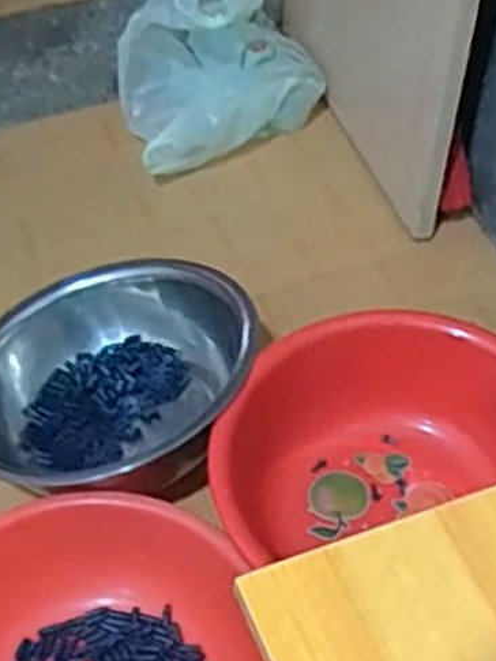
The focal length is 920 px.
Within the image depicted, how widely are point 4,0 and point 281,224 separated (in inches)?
25.12

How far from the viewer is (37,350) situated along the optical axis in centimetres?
104.5

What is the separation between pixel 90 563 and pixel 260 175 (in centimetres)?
65.7

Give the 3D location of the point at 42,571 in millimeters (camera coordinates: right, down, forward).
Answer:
(-199, 233, 865)

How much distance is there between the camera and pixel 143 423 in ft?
3.315

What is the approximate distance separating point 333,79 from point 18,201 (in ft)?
1.552

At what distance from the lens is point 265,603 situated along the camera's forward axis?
0.372 metres

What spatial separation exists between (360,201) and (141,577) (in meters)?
0.632

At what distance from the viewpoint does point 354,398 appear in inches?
37.49

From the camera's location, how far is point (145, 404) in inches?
40.72

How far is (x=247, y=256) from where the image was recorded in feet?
4.059

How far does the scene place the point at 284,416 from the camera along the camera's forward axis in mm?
912

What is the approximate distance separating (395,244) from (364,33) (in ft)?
0.888

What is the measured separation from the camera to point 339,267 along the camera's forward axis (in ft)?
3.989

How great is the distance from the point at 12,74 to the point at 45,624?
90.1cm

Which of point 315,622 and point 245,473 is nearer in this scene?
point 315,622

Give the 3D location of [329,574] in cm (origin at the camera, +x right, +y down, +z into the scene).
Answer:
(3.5, 10.4, 38.1)

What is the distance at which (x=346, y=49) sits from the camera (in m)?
1.336

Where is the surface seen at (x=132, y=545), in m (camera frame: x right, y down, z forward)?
(-0.114, 0.213, 0.890)

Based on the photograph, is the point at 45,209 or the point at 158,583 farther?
the point at 45,209

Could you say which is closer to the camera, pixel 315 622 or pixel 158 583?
pixel 315 622

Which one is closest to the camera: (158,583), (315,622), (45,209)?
(315,622)

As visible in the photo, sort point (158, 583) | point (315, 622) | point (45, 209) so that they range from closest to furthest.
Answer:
1. point (315, 622)
2. point (158, 583)
3. point (45, 209)
